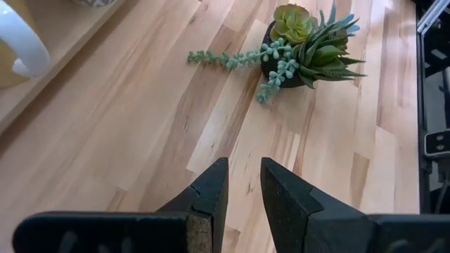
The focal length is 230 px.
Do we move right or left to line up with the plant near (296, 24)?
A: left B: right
B
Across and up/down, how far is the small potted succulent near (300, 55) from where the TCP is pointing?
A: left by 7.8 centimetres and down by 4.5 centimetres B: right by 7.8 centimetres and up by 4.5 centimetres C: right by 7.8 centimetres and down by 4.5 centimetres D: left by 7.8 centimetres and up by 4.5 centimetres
B
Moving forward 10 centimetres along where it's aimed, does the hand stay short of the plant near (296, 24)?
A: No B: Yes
B
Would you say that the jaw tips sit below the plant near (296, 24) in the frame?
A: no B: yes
B
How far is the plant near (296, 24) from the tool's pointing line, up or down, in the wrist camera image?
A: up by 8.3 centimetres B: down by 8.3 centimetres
A
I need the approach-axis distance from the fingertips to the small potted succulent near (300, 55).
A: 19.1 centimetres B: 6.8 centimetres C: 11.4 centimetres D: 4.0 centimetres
A
